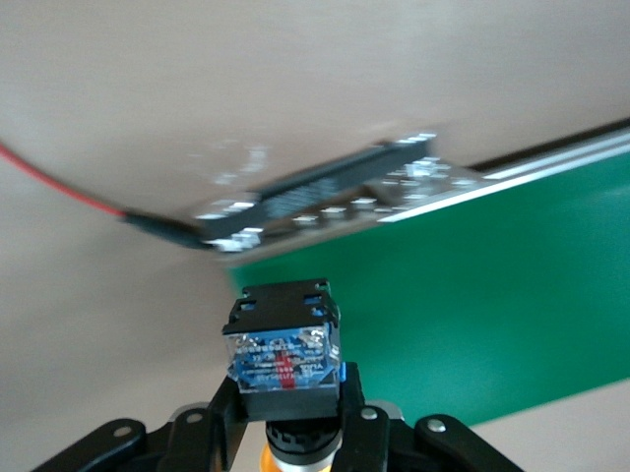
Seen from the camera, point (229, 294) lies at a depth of 10.2 inches.
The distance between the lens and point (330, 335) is 4.8 inches.
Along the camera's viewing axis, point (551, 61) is 8.9 inches out.
